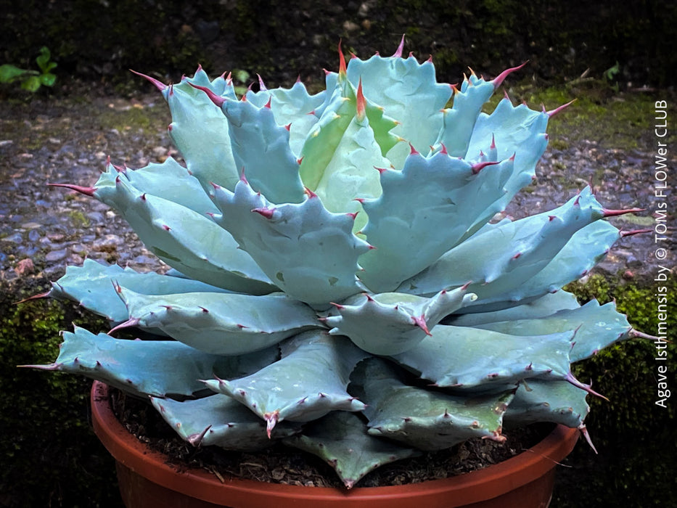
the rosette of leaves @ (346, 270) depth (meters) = 0.47
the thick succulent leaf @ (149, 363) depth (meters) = 0.51
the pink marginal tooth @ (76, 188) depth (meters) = 0.48
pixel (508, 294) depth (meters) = 0.52
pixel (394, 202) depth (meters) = 0.47
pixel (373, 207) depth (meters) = 0.47
